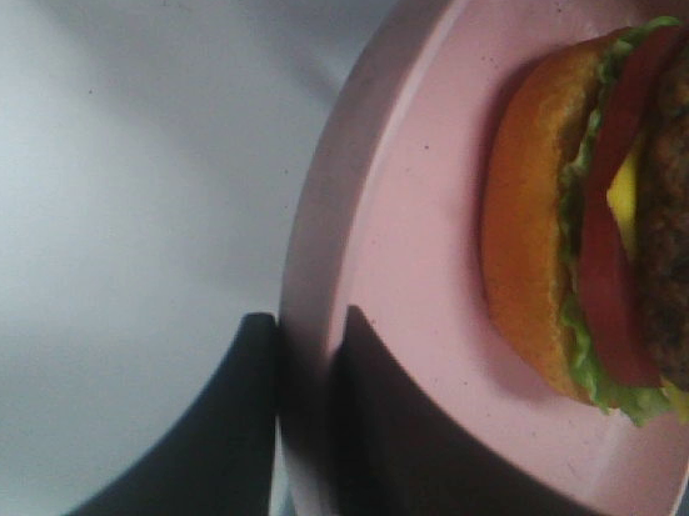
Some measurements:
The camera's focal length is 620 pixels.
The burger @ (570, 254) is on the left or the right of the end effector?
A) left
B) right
B) right
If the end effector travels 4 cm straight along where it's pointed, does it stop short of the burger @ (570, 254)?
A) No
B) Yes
A) No
